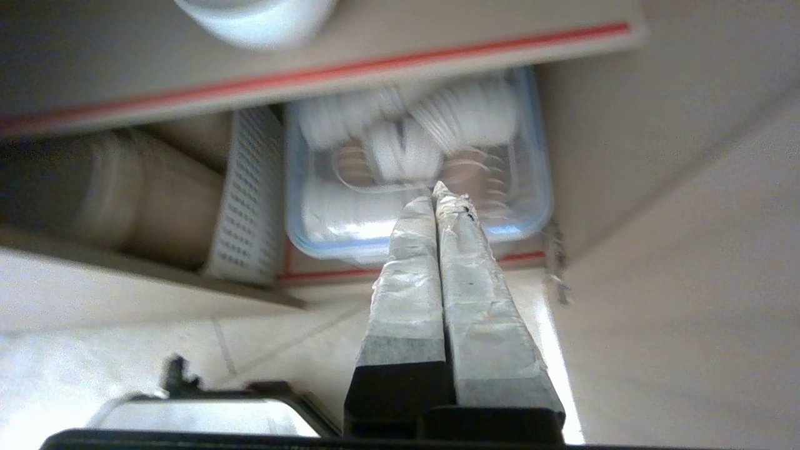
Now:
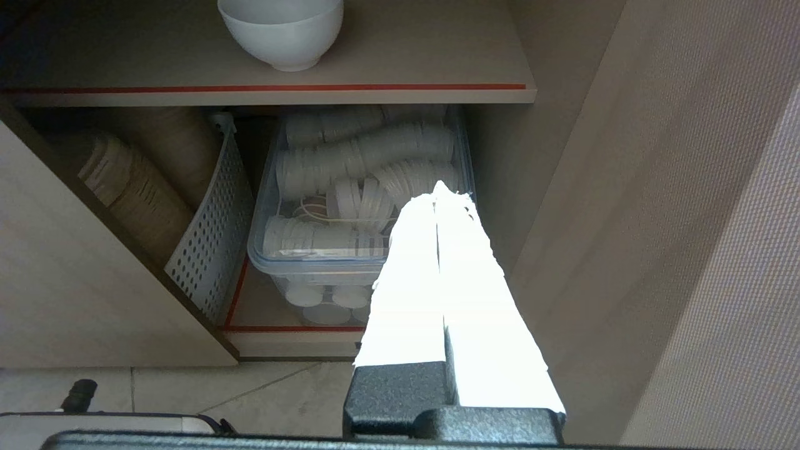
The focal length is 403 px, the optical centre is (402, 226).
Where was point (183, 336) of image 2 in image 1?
[248, 306]
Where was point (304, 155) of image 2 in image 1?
[327, 98]
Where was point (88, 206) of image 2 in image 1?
[109, 269]
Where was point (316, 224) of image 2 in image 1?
[355, 194]
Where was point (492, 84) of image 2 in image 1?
[572, 27]
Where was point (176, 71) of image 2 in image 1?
[148, 69]
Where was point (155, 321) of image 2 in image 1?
[219, 304]
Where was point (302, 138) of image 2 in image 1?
hidden
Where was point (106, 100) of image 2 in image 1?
[82, 125]
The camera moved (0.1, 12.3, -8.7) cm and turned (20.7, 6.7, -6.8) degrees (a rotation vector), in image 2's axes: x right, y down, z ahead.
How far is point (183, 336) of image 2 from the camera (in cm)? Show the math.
Same point in image 1: (248, 306)
Lens distortion: small
Without the rotation = (248, 306) rotated by (-20.7, -6.7, 6.8) degrees = (142, 460)
Shift in y = 460 - 336 = 124 px
Pixels from centre = 460 - 226 = 234 px
Depth = (focal length · move down - pixels from centre · move ahead) / shift = (403 · 12.3 - 234 · (-8.7)) / 124 = (4956.9 - (-2035.8)) / 124 = 6992.7 / 124 = 56.4 cm
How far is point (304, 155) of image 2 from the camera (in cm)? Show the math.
Same point in image 1: (327, 98)
Lens distortion: small
Without the rotation = (327, 98) rotated by (-20.7, -6.7, 6.8) degrees = (289, 236)
Shift in y = 236 - 155 = 81 px
Pixels from centre = 236 - 226 = 10 px
Depth = (focal length · move down - pixels from centre · move ahead) / shift = (403 · 12.3 - 10 · (-8.7)) / 81 = (4956.9 - (-87)) / 81 = 5043.9 / 81 = 62.3 cm
